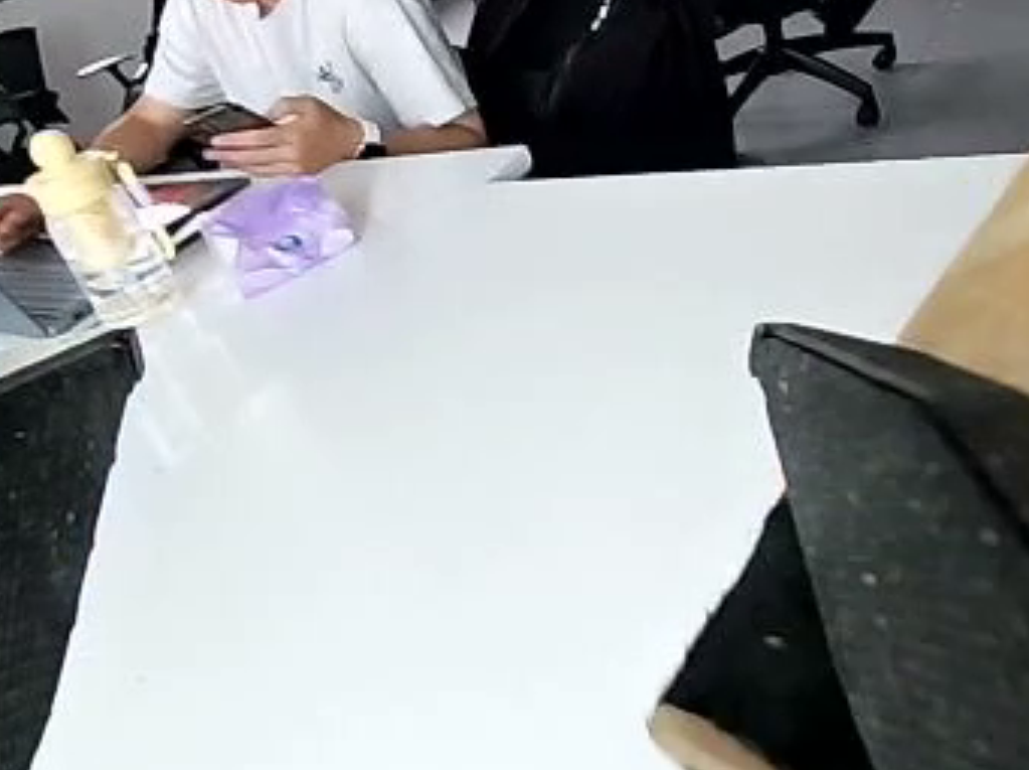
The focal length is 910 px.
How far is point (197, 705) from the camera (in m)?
0.427
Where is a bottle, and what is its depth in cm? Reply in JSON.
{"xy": [92, 200], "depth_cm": 77.2}
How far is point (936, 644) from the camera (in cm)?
6.6
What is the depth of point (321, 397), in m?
0.623
